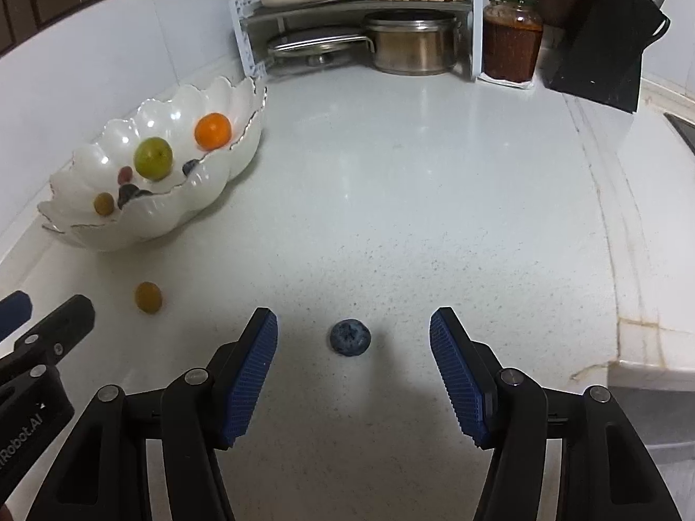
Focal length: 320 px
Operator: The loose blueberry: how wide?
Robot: Approximately 23 mm.
